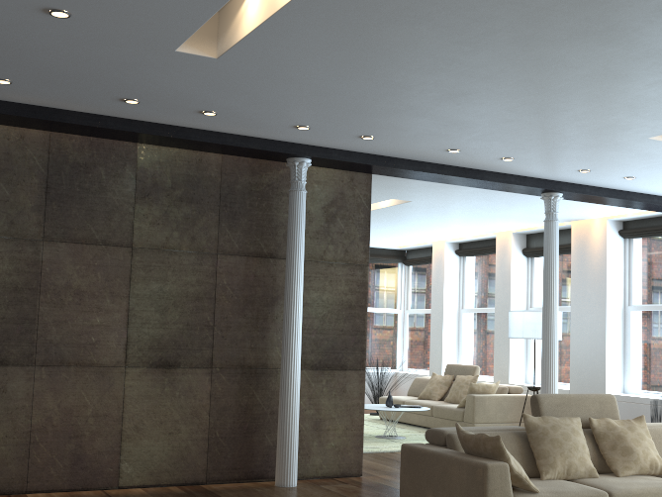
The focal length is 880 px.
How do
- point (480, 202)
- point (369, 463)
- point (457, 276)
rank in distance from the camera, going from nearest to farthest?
point (369, 463) < point (480, 202) < point (457, 276)

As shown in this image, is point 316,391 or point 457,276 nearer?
point 316,391

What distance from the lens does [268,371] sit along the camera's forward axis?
26.0 ft

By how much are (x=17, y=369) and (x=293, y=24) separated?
3846mm

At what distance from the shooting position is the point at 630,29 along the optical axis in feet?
15.2

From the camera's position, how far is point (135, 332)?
24.4 feet

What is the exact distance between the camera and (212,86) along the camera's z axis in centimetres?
606

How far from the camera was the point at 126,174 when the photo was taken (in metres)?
7.49

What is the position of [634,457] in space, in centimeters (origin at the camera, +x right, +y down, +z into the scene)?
(218, 150, 623)

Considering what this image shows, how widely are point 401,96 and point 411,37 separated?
122cm

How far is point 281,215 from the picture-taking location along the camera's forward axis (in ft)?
26.6

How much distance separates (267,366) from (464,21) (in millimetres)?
4210

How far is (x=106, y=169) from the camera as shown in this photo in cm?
742

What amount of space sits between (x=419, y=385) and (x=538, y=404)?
7649 mm

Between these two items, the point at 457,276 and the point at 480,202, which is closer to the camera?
the point at 480,202

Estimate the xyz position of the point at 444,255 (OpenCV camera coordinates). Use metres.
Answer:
(1.98, 0.13, 15.17)

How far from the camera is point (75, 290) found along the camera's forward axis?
23.7ft

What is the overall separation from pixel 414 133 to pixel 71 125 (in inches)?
107

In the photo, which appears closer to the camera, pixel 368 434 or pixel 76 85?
pixel 76 85

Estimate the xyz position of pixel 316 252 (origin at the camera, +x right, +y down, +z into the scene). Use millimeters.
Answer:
(-137, 42, 8233)

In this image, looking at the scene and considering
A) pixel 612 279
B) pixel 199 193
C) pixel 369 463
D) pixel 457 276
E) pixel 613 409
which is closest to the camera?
pixel 613 409

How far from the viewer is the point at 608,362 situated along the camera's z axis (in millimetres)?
11552

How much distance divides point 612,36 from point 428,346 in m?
11.6
